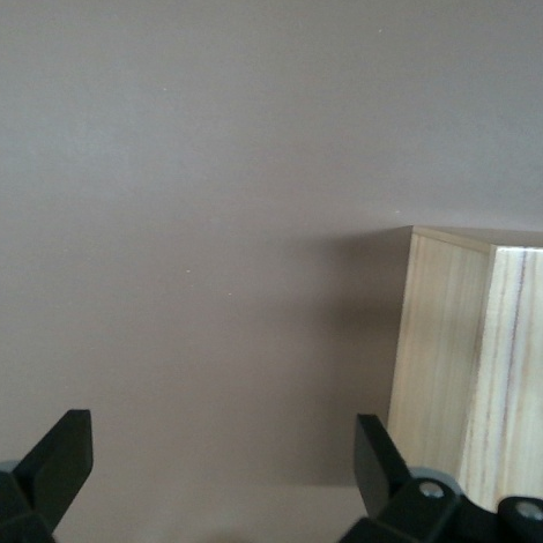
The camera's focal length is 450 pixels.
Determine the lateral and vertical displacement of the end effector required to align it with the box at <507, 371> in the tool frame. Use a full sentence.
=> To center the box at <507, 371> on the tool axis, the gripper moves 26.1 centimetres to the right and 6.0 centimetres down.
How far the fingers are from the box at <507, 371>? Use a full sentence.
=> The gap between the jaw tips and the box at <507, 371> is about 37.9 centimetres.
